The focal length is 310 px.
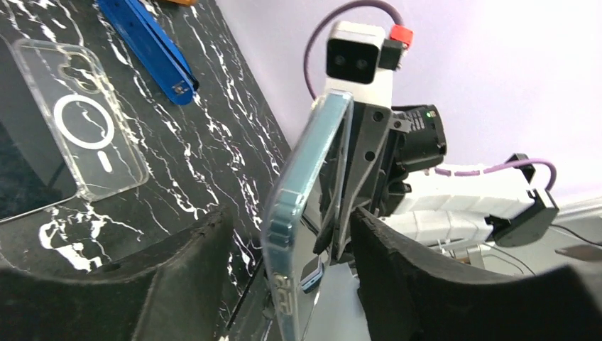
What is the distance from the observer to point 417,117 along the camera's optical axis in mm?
310

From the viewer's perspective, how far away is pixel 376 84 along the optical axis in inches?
10.09

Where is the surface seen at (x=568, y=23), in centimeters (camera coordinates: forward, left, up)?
(55.5, -50.0, 27.4)

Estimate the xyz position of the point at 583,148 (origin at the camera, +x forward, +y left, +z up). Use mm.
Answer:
(641, -611, 54)

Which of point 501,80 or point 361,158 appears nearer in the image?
point 361,158

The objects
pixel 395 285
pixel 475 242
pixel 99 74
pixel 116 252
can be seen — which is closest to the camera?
pixel 395 285

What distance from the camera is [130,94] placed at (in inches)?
14.16

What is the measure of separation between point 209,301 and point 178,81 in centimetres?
36.9

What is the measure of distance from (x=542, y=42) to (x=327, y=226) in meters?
0.654

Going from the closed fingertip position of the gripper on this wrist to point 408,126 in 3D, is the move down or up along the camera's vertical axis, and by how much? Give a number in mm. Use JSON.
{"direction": "up", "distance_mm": 56}

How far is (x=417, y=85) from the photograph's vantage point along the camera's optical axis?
26.01 inches

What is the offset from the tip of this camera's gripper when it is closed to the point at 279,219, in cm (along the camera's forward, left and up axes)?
(-6.2, 0.2, 0.4)

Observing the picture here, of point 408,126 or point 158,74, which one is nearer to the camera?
point 408,126

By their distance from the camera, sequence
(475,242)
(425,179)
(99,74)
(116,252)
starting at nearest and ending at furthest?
(116,252) → (99,74) → (425,179) → (475,242)

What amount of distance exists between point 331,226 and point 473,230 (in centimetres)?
36.6

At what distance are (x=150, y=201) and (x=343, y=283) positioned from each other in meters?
0.568

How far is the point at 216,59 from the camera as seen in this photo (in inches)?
22.29

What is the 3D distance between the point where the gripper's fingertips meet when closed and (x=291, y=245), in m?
0.058

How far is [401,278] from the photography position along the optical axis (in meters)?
0.074

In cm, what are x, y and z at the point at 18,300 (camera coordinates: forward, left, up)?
(3.6, 3.3, -1.5)

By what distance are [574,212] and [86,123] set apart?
3.067 ft

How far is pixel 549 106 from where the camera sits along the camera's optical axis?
621 mm

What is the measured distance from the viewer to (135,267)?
0.239ft

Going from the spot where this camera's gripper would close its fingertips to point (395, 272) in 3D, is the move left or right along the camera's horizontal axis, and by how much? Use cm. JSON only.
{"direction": "right", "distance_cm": 2.8}

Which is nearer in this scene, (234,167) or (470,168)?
(470,168)

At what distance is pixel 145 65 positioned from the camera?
0.393 metres

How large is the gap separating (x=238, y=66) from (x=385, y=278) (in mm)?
624
